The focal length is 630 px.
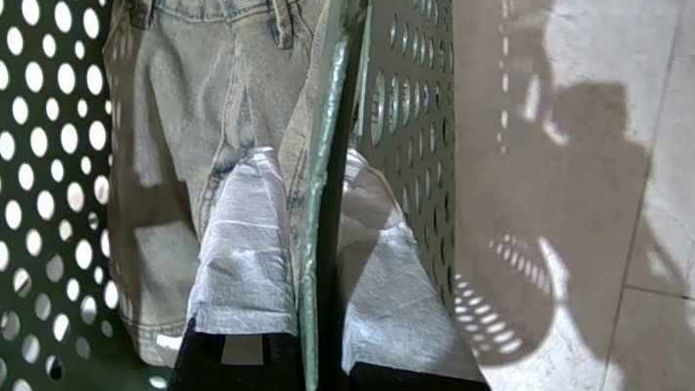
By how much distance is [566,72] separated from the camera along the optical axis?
73.9 centimetres

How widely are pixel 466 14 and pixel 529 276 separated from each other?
307mm

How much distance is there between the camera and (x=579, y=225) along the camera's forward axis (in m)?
0.737

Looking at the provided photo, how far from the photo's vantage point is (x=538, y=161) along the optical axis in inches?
29.11

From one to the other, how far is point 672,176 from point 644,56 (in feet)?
0.442

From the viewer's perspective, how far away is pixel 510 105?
2.459 ft

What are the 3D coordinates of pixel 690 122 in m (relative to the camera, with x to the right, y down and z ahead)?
(0.366, -0.080, 0.746)

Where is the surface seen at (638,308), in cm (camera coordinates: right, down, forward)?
(31.0, 12.3, 74.0)

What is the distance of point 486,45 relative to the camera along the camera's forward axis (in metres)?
0.755

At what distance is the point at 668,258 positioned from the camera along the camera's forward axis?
0.745 metres

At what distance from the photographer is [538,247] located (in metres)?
0.741

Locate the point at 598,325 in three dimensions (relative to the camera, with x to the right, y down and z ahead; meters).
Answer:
(0.268, 0.142, 0.739)

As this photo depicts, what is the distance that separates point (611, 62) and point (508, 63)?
10.6cm

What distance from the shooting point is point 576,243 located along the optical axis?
739mm

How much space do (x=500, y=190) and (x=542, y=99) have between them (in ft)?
0.361

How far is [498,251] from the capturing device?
744mm

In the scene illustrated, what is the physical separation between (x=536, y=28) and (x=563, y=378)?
0.394 m
